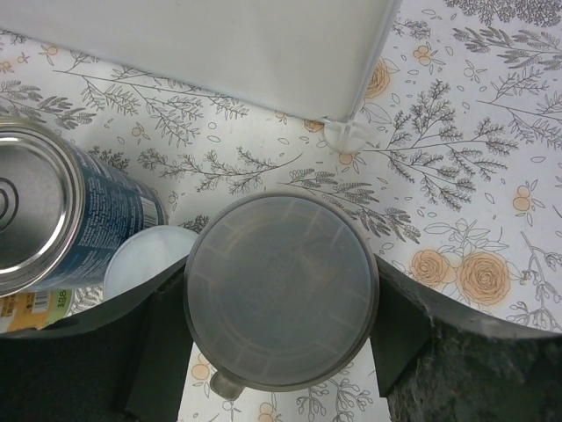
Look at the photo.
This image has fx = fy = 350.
How far away from the viewer does the spot at (x=316, y=271) sit (centimeters)? Just the number.
Answer:
10.9
Compute the depth of the spot at (x=108, y=137) in camera coordinates. Use centimeters. Just the number.
Answer:
27.8
From where the camera is, is the spot at (x=283, y=281) the more distant one compared to the spot at (x=94, y=154)? (Y/N)
Answer:
N
How far off is the spot at (x=292, y=108) from whoever took this picture (centimeters)? Just the number.
Answer:
26.0
From the camera, how far is the spot at (x=193, y=197) (centimeters)? Just the number.
Answer:
26.8
How far does the spot at (x=234, y=375) lie from the point of view of this shot (centimeters)? Just the number.
Answer:
10.4
